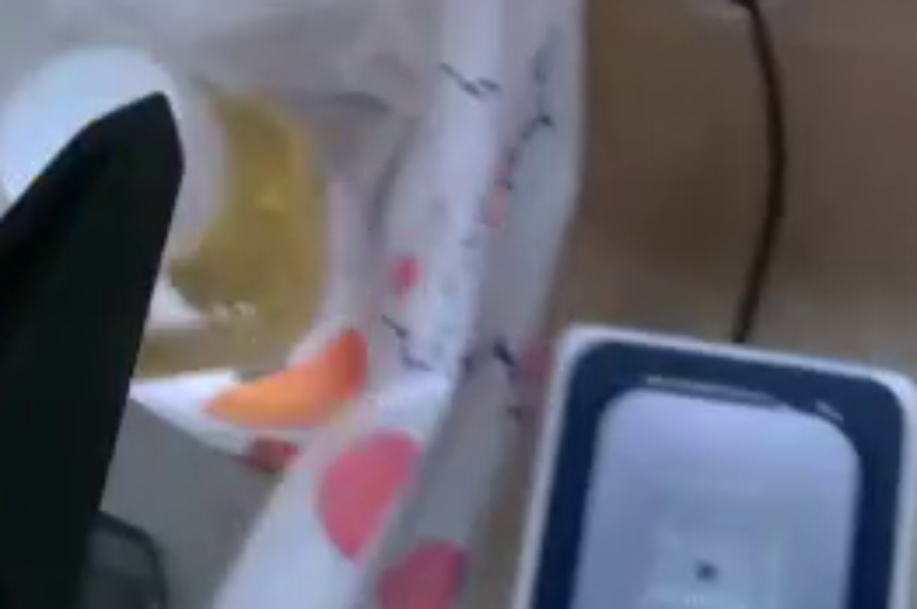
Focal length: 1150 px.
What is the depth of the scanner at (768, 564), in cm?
28.0
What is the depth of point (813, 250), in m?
0.386
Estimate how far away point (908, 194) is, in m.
0.394
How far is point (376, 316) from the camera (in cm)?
27.1
